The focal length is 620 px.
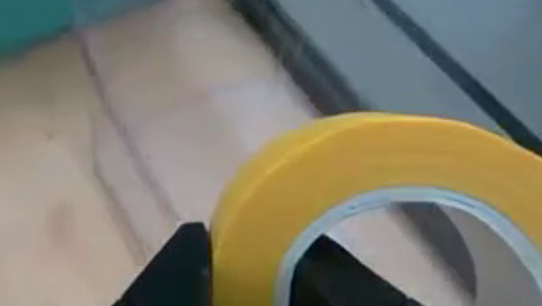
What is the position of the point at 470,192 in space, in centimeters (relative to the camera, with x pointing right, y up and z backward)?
(2.8, -0.6, -9.2)

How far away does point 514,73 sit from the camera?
1884 mm

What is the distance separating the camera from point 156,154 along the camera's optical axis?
36.9 centimetres

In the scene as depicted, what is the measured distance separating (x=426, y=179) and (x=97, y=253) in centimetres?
26.1

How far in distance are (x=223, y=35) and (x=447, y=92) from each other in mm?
1430

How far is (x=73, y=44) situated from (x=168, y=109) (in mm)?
83

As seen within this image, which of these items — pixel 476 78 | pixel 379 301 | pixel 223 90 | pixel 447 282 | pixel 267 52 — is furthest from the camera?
pixel 476 78

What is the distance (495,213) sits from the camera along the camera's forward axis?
92mm

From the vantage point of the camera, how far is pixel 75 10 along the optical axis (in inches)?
15.12

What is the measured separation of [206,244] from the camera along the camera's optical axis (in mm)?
94

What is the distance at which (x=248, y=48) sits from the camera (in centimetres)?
44.5

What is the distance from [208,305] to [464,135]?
44 mm

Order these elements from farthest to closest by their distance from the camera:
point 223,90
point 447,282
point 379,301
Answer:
point 223,90, point 447,282, point 379,301

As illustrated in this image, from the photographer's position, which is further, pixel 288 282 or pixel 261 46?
pixel 261 46

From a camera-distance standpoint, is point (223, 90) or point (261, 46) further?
point (261, 46)

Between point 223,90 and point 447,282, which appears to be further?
point 223,90

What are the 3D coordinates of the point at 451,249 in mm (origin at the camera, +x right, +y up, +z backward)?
(102, -56, -376)

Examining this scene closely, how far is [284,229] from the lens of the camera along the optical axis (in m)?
0.089

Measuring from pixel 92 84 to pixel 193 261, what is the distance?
327 millimetres

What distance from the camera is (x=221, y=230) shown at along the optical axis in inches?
3.51

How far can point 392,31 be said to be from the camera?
6.229 ft

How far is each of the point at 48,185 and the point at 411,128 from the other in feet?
0.940

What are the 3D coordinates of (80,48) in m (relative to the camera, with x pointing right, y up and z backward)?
(-0.130, 0.071, -0.406)
